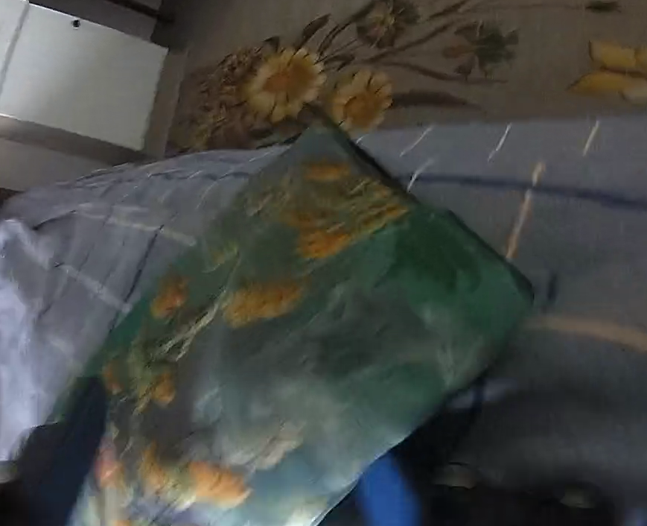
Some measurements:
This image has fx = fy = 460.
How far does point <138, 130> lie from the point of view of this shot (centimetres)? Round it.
Its depth is about 145 cm.
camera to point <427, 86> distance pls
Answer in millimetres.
It's 762 mm away.
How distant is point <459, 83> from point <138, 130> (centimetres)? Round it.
Roughly 115 cm in a straight line.
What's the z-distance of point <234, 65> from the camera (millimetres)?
Its depth is about 1243 mm.
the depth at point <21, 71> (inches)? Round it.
Close to 45 in.
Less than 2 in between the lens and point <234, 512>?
No
